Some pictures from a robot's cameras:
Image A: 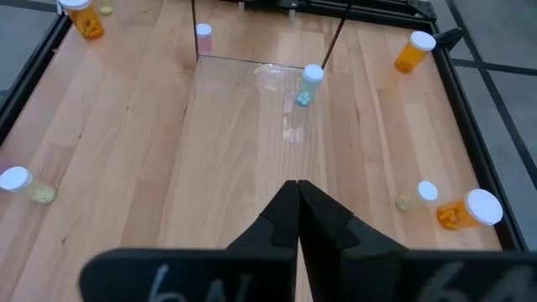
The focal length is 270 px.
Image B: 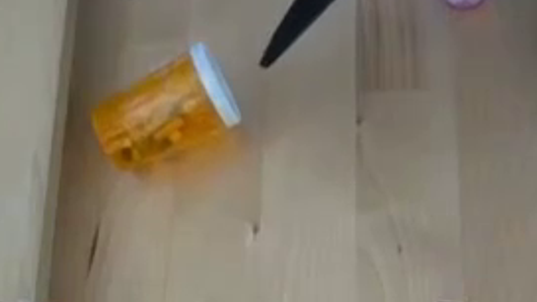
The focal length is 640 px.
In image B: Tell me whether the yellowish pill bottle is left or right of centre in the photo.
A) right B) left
B) left
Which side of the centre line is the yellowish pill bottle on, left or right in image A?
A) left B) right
B) right
